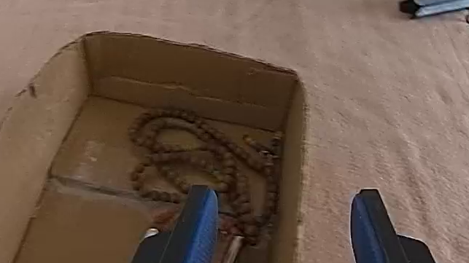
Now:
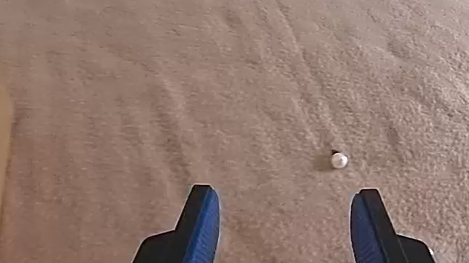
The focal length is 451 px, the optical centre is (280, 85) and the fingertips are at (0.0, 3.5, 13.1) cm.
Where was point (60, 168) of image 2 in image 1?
[329, 186]
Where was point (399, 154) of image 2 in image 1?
out of view
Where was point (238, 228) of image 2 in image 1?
[456, 246]
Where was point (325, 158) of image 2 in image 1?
out of view
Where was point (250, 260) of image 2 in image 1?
out of view
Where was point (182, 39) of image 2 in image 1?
[412, 105]
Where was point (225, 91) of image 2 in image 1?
[445, 149]
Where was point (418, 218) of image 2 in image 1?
out of view
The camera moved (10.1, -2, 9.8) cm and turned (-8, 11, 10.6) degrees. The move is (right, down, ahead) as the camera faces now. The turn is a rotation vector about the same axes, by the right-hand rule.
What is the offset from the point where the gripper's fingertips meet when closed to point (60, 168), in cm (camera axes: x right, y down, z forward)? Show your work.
Same point in image 1: (329, 186)
Lens distortion: too large to triangulate
Estimated depth ≈ 22.0 cm
Right of the camera ≈ -11.9 cm
Down from the camera ≈ 4.5 cm
Offset = (right, down, depth) - fingertips = (-11.9, 4.5, 22.0) - (0.0, 3.5, 13.1) = (-11.9, 1.0, 8.9) cm
Between the fingers? no
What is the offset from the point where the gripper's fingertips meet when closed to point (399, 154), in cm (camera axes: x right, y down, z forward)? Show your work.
Same point in image 1: out of view, so can't triangulate
Estimated depth ≈ 26.0 cm
Right of the camera ≈ 7.1 cm
Down from the camera ≈ 4.1 cm
Offset = (right, down, depth) - fingertips = (7.1, 4.1, 26.0) - (0.0, 3.5, 13.1) = (7.1, 0.6, 12.9) cm
Between the fingers? no
